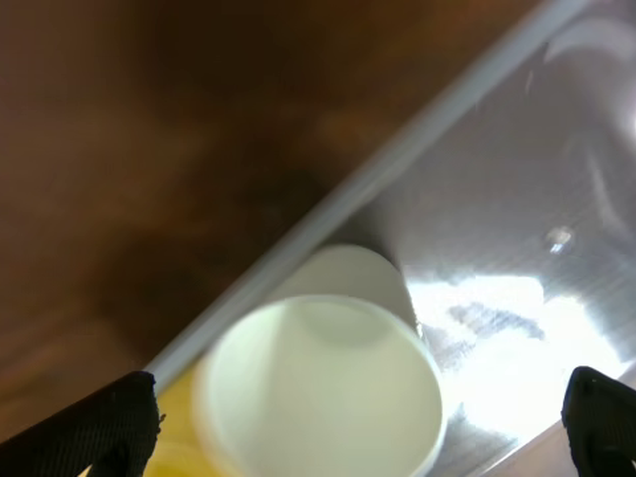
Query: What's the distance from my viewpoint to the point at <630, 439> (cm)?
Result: 6.9
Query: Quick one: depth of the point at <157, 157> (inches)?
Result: 8.3
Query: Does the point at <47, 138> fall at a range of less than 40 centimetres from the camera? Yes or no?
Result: Yes
